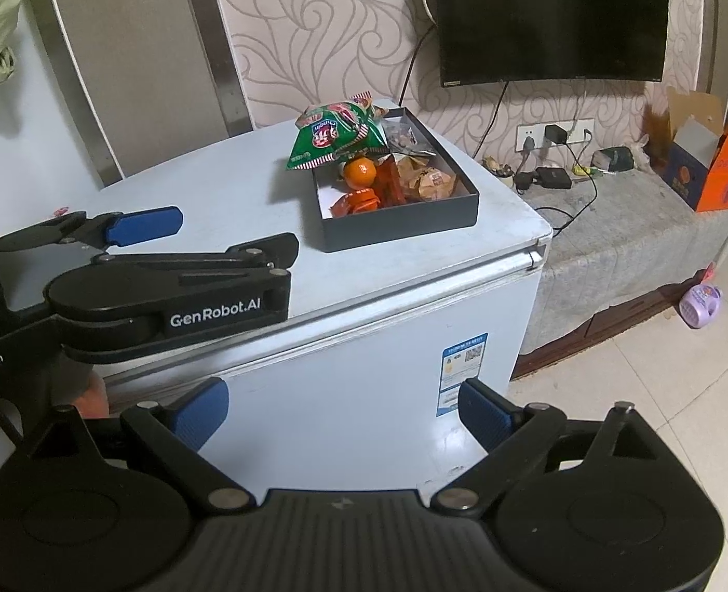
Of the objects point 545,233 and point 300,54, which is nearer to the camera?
point 545,233

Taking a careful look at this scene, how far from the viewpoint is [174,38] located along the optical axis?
58.6 cm

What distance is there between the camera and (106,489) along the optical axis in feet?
0.16

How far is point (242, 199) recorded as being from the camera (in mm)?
517

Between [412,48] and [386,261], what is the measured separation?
680 millimetres

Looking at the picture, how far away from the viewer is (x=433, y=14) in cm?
67.8

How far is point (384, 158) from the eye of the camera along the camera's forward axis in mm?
484

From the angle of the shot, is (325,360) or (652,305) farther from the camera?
(652,305)

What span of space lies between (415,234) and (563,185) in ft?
2.94

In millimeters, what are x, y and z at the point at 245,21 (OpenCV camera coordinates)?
(-241, -580, 648)

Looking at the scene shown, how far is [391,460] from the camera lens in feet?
2.04

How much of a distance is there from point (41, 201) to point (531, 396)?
4.870ft

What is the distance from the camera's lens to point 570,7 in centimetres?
69.2

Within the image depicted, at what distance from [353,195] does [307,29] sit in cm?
54.6

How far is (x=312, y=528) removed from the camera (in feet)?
0.16

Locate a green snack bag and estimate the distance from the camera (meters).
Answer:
(332, 134), 0.421 meters

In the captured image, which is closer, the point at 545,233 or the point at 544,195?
the point at 545,233

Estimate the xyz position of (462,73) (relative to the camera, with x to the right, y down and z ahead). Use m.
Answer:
(0.237, -0.515, 0.784)
